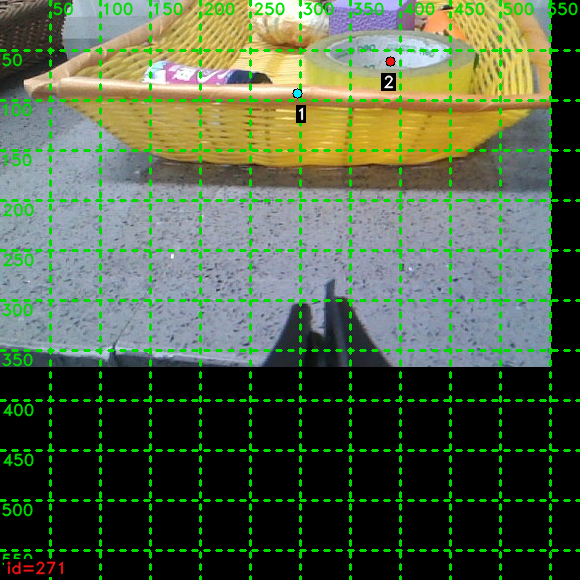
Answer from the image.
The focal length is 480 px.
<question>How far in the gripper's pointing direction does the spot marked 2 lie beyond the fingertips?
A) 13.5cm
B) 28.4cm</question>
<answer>B</answer>
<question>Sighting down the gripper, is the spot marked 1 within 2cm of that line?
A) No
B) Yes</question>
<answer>A</answer>
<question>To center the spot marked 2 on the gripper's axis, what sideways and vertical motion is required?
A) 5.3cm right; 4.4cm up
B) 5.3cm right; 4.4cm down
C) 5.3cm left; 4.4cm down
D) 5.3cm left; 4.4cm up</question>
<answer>A</answer>
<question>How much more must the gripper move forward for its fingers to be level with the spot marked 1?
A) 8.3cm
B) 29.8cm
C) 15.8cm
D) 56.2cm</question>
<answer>C</answer>
